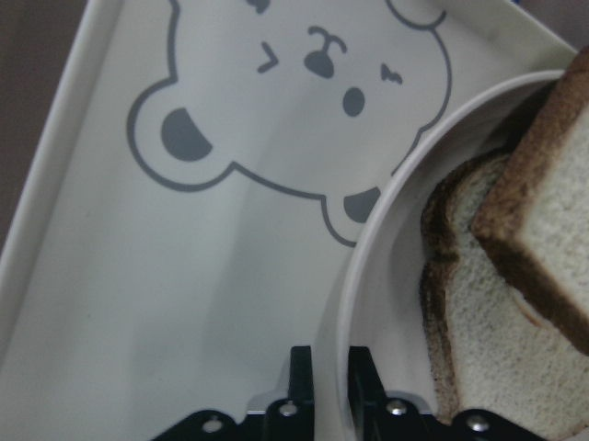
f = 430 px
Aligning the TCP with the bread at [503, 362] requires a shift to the right.
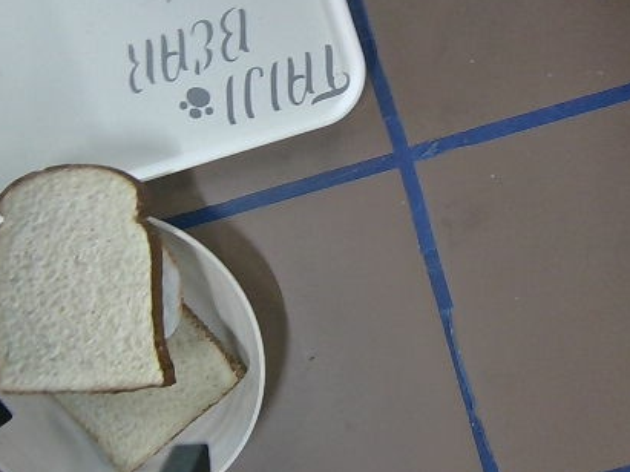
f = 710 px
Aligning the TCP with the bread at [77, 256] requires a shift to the left.
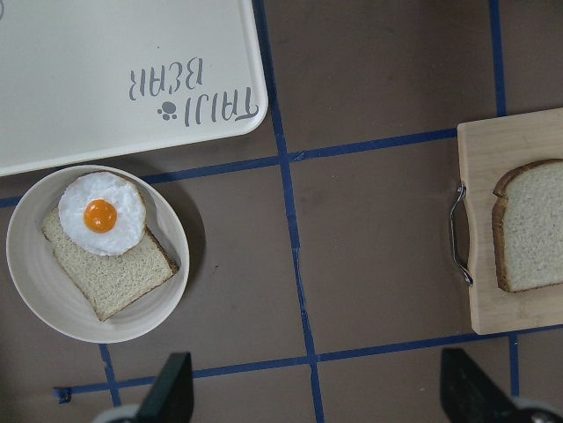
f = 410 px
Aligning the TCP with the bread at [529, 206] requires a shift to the right.
